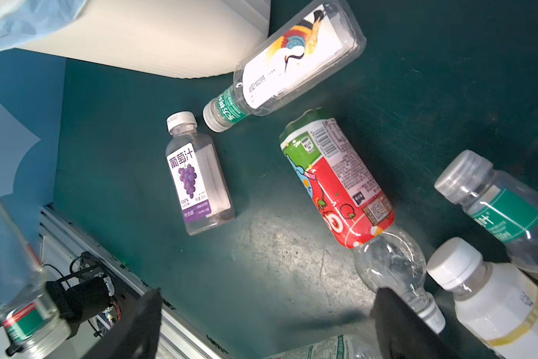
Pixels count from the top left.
From the hand's current position, the white cap at pixel (456,258) is to the right.
The approach-axis offset between the TCP and the white cap at pixel (456,258) is 9.5 cm.
